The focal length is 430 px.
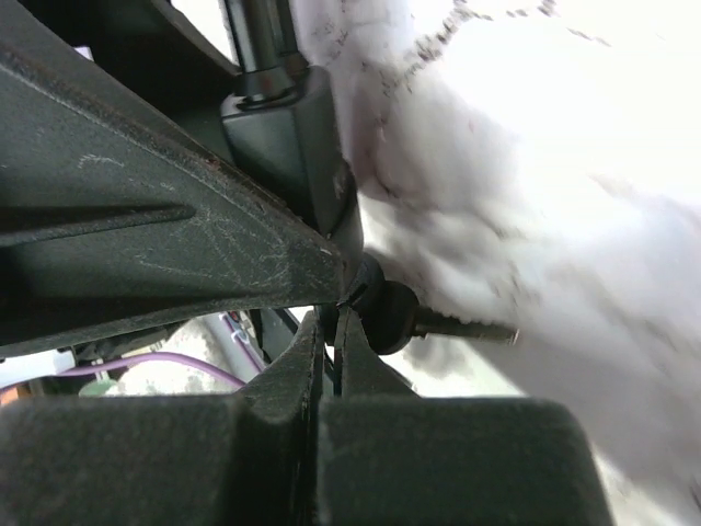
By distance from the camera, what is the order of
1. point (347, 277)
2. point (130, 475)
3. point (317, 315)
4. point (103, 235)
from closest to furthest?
point (130, 475) → point (103, 235) → point (347, 277) → point (317, 315)

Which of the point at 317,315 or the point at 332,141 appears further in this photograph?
the point at 317,315

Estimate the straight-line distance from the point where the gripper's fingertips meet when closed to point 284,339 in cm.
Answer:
21.0

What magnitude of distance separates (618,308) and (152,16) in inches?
5.65

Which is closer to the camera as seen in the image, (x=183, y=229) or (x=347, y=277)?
(x=183, y=229)

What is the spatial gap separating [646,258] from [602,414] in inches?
1.82

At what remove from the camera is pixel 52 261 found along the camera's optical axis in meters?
0.089

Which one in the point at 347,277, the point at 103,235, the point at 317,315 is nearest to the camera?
the point at 103,235

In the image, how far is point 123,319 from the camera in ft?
0.301

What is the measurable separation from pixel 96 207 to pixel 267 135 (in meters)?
0.037

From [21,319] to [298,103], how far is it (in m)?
0.073

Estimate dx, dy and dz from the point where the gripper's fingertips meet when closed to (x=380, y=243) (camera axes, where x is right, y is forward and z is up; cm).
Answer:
(1.6, 0.9, 2.8)

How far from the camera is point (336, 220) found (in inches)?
4.33

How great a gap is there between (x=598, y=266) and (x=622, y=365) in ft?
0.079

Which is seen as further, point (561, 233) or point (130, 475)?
point (561, 233)

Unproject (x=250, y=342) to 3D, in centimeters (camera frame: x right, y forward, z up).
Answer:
(-11.1, 46.5, -8.3)

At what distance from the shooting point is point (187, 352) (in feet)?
2.358

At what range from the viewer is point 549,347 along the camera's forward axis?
11.0cm

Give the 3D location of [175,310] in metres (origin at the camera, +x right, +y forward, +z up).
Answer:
(-0.039, 0.094, -0.010)

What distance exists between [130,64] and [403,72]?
0.272 ft

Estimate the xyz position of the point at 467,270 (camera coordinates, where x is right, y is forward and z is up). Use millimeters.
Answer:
(33, 124, -1)

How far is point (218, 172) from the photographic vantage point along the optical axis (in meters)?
0.084

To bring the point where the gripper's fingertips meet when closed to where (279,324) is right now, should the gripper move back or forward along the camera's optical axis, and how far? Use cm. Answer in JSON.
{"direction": "forward", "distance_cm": 19.5}

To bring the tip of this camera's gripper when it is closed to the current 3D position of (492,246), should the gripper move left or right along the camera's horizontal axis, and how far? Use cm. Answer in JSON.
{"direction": "right", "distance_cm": 4.2}

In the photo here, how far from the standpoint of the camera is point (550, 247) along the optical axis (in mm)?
97

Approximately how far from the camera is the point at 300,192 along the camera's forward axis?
0.097 metres

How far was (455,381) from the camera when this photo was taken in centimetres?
15.7
